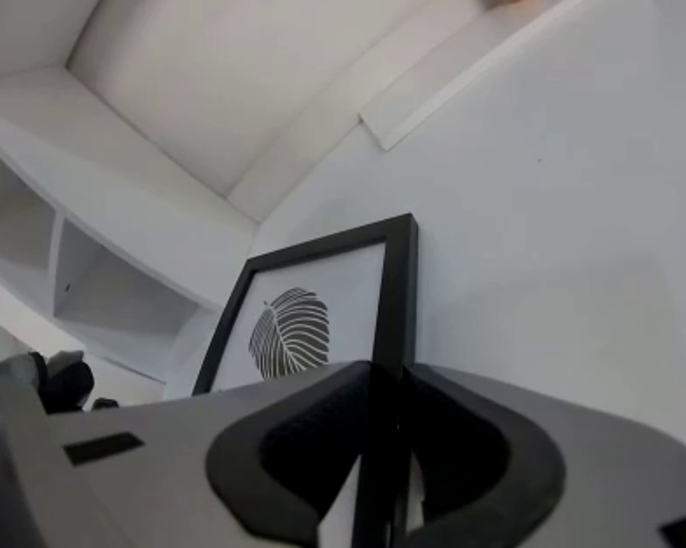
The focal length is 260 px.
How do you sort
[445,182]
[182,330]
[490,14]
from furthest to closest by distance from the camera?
[182,330] → [490,14] → [445,182]

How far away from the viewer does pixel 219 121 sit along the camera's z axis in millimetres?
409

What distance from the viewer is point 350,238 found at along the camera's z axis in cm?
15.9

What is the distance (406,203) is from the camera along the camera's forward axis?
7.14 inches

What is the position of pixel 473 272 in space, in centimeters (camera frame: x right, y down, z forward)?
(6.0, 0.0, 11.4)

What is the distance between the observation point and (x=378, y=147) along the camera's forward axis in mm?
278

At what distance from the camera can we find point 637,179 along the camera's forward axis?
6.3 cm

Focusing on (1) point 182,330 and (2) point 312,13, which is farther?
(1) point 182,330

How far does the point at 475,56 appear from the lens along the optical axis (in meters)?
0.20

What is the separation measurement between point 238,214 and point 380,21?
42.2 cm

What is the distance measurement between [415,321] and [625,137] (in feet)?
0.46

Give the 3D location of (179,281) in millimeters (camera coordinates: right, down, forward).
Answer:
(-209, 13, 326)

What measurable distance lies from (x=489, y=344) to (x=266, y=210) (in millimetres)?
483

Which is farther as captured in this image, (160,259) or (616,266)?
(160,259)

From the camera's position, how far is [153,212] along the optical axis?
34.5cm

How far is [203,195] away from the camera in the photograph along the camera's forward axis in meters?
0.45

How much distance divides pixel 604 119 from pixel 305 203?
34.3cm

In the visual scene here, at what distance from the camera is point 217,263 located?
39.4cm

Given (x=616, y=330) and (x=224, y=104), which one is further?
(x=224, y=104)

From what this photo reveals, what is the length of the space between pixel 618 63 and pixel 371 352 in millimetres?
239

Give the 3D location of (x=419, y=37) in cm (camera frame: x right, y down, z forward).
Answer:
(10.6, -37.7, 31.3)

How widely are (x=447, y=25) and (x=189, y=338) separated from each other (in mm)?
682

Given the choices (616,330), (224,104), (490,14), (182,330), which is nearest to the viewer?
(616,330)
